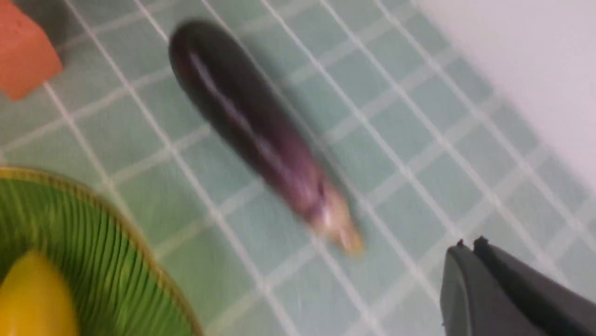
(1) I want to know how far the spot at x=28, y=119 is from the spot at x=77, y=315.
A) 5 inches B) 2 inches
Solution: A) 5 inches
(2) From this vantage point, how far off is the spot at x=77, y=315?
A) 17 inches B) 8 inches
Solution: B) 8 inches
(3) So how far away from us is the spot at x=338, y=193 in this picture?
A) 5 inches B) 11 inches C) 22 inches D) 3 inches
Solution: B) 11 inches
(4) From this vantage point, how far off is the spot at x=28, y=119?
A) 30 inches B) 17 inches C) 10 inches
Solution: C) 10 inches
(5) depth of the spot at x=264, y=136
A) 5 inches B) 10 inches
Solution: B) 10 inches
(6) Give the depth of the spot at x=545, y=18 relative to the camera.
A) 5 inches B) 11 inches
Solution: B) 11 inches
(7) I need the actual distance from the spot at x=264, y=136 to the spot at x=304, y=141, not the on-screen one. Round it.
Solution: 1 inch
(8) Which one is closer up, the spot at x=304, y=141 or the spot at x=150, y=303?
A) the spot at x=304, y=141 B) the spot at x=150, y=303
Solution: B) the spot at x=150, y=303
